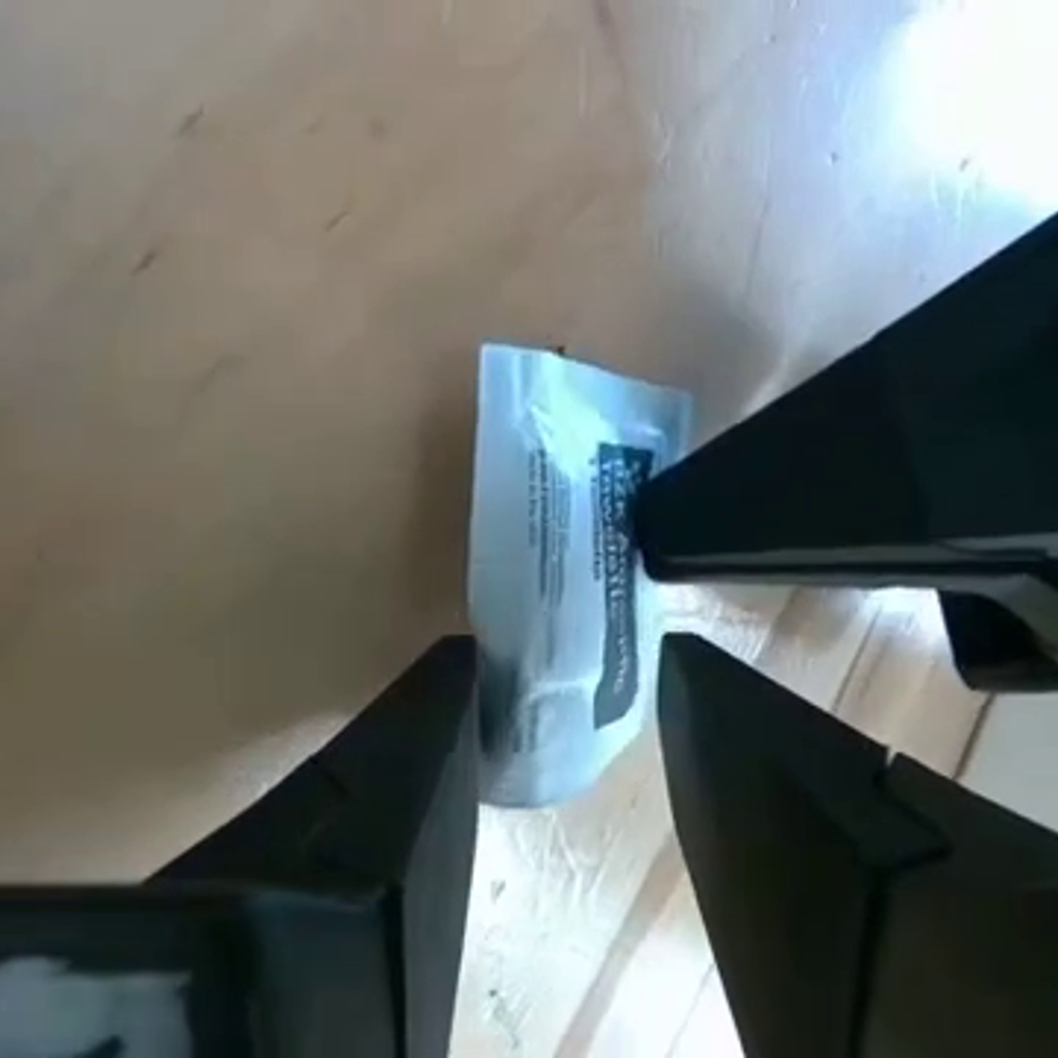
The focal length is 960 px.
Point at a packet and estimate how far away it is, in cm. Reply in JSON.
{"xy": [580, 427], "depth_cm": 11.2}
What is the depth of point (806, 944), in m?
0.070
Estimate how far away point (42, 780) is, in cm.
7.6
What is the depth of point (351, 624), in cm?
9.8
